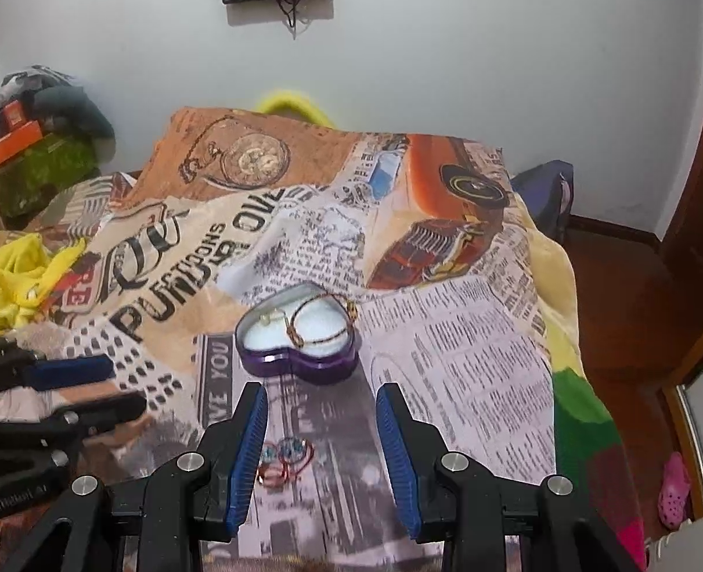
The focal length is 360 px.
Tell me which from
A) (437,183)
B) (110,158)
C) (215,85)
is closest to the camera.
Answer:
(437,183)

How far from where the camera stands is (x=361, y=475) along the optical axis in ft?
0.71

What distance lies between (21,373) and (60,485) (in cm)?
8.1

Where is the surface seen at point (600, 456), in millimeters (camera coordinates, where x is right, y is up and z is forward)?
(213, -136, 221)

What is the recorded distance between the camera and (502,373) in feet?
0.94

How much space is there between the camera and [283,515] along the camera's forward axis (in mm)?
189

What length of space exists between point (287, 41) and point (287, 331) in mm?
1324

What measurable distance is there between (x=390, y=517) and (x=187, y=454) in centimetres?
16.9

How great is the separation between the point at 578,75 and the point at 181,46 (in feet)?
5.48

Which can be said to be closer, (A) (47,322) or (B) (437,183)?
(A) (47,322)

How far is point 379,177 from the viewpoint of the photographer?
710mm

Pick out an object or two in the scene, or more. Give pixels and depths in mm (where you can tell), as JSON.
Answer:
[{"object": "small red bracelet", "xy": [283, 465]}, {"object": "gold bangle", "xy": [322, 320]}, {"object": "purple heart-shaped box", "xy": [323, 366], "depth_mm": 273}]

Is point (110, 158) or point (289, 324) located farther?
point (110, 158)

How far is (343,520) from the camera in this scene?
0.19 m

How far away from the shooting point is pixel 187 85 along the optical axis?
1.25 metres

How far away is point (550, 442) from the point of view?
0.23 m

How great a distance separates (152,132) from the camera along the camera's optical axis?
1387 mm

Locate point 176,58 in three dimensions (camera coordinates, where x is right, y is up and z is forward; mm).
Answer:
(-707, 983, 1165)
